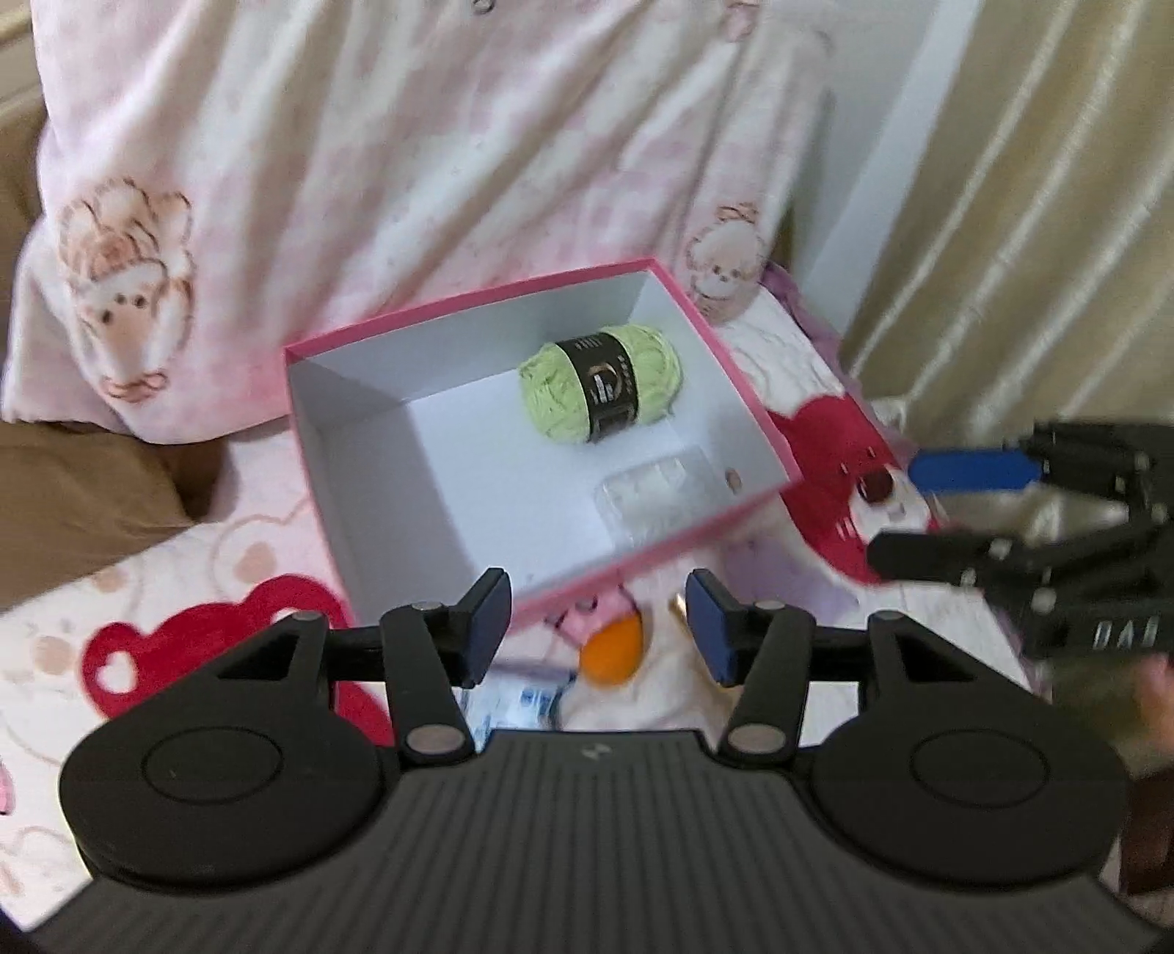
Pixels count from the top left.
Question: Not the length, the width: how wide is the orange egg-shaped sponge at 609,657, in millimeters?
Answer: 42mm

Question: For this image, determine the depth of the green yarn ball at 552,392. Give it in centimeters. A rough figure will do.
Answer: 39cm

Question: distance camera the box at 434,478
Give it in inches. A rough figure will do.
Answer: 16in

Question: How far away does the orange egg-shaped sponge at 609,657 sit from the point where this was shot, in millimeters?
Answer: 346mm

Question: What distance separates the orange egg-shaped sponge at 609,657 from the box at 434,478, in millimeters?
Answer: 180mm

